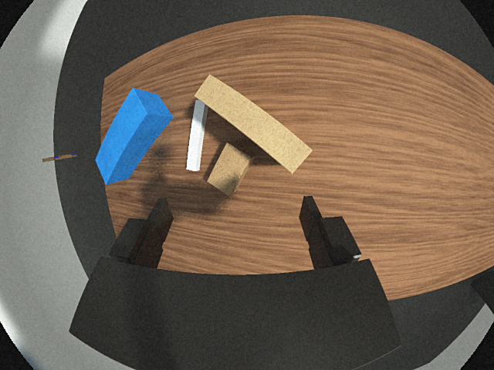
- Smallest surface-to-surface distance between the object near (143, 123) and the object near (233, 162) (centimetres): 14.0
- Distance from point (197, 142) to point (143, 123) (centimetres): 10.6
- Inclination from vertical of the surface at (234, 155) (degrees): 90
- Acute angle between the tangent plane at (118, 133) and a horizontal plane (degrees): 0
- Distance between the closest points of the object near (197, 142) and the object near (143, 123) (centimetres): 5.7
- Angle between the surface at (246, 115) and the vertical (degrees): 90
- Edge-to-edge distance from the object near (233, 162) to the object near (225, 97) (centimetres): 2.9
